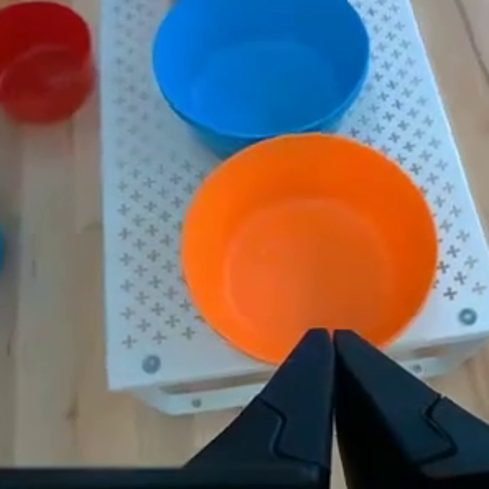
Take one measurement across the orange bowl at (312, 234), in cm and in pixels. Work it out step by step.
Physical span ≈ 11.5 cm
Edge pixels: (184, 266), (432, 224)
Span in pixels = √((432 - 184)² + (266 - 224)²) = 252 px
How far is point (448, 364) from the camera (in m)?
0.384
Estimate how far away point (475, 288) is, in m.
0.295
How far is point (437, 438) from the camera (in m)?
0.065
